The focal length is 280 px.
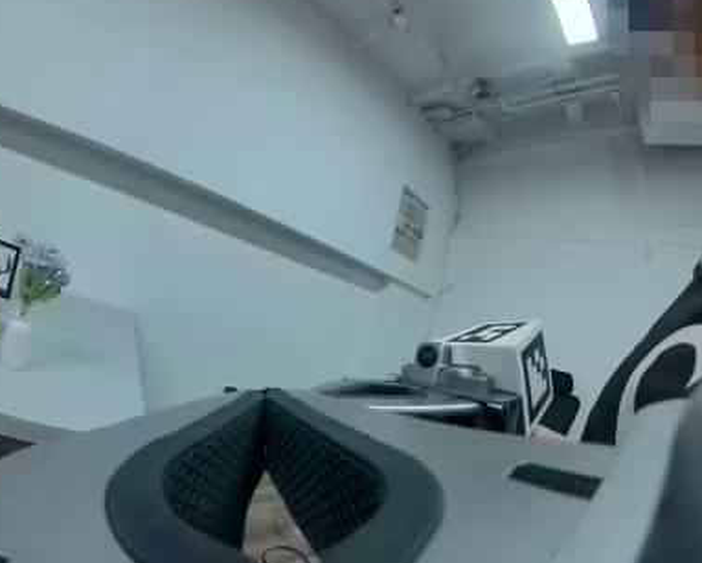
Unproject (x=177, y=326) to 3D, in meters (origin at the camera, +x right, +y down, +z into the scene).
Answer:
(-0.880, 0.252, 1.235)

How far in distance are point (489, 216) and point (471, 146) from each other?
768 mm

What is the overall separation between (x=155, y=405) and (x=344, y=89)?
2.324 meters

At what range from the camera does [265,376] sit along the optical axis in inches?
65.45

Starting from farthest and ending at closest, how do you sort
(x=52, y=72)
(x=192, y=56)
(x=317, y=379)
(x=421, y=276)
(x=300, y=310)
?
(x=421, y=276) → (x=317, y=379) → (x=300, y=310) → (x=192, y=56) → (x=52, y=72)

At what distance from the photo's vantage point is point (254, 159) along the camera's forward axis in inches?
50.94

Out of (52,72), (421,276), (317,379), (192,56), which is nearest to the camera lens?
(52,72)

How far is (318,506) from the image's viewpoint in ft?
0.256

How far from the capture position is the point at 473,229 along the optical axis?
264.5 centimetres

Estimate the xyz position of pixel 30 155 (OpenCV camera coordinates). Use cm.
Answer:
(-137.7, -57.1, 61.5)

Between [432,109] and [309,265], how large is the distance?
5.979 feet

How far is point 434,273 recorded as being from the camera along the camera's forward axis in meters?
2.609

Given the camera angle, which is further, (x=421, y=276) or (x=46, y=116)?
(x=421, y=276)

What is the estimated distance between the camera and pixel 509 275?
2.313 metres

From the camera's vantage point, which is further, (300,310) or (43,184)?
(300,310)

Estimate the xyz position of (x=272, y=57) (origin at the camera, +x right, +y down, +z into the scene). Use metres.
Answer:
(-0.372, -1.314, 1.297)

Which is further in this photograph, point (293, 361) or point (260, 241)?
point (293, 361)

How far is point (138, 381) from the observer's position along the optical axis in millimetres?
559

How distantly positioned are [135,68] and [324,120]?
1.129 metres

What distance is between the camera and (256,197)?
132.5 centimetres

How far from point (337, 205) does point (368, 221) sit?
0.303 meters

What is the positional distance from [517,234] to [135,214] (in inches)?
109.85

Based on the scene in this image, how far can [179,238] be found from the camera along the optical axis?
119.8cm
